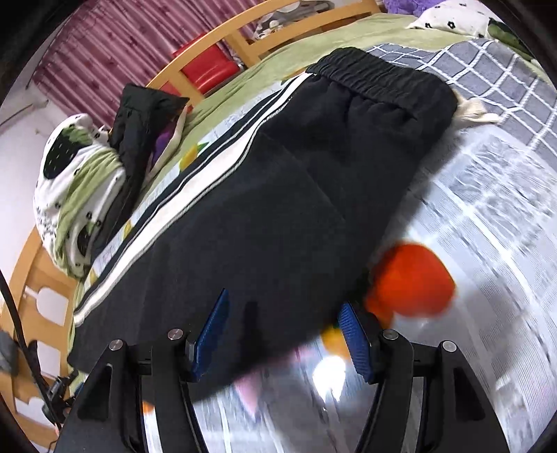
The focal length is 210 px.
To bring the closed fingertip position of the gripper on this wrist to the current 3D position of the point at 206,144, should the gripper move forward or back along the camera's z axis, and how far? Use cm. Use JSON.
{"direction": "forward", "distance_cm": 21.0}

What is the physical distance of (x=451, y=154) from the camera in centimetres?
11.4

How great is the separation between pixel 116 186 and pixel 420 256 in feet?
2.179

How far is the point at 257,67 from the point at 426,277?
2.611ft

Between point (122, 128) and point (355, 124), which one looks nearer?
point (355, 124)

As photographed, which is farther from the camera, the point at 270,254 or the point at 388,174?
the point at 270,254

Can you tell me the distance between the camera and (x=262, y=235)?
15.1 centimetres

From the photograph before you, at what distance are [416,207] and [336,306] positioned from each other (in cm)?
7.9

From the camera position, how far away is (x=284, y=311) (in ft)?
0.402

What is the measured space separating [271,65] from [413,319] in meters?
0.741

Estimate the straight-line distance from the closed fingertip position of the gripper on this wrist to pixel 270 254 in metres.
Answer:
0.029

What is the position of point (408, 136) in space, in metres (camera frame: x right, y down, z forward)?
(0.085, -0.068, 0.115)

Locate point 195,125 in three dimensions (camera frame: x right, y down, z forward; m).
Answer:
(-0.281, -0.358, 0.580)

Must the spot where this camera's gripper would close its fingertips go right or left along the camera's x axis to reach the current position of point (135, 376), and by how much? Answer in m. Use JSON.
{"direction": "left", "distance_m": 0.058}

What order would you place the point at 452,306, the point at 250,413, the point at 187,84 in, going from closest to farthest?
the point at 452,306 → the point at 250,413 → the point at 187,84

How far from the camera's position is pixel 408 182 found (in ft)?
0.375

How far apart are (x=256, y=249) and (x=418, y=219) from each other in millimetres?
109

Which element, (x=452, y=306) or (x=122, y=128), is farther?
(x=122, y=128)

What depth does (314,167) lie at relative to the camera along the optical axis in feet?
0.498

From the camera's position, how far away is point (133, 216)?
1.376 ft

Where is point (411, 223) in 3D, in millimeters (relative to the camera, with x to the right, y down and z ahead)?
(78, -8, 113)

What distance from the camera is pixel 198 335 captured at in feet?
0.243

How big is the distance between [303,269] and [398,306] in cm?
5.9

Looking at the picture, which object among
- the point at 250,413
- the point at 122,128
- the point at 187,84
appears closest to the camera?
the point at 250,413

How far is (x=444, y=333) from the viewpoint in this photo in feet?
0.245

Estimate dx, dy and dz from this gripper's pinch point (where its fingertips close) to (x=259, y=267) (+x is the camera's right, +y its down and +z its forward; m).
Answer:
(-0.017, -0.016, 0.012)

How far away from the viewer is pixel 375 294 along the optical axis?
0.105 meters
